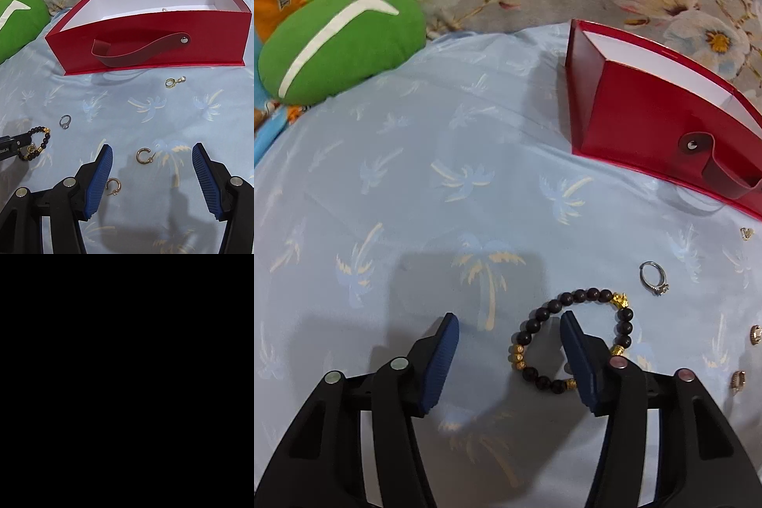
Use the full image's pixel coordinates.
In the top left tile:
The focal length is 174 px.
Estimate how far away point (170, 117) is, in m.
0.210
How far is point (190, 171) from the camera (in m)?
0.165
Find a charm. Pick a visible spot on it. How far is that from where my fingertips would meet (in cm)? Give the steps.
Where the fingertips would meet: at (153, 153), depth ~ 12.9 cm
Charm: at (173, 81), depth ~ 24.5 cm
Forward = object depth - fingertip depth = 24.5 - 12.9 = 11.6 cm
Right of the fingertips ~ 3.0 cm
Down from the fingertips ~ -7.0 cm
Distance = sqrt(forward**2 + right**2 + down**2) = sqrt(11.6**2 + 3.0**2 + (-7.0)**2) = 13.9 cm
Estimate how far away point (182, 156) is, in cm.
17.7
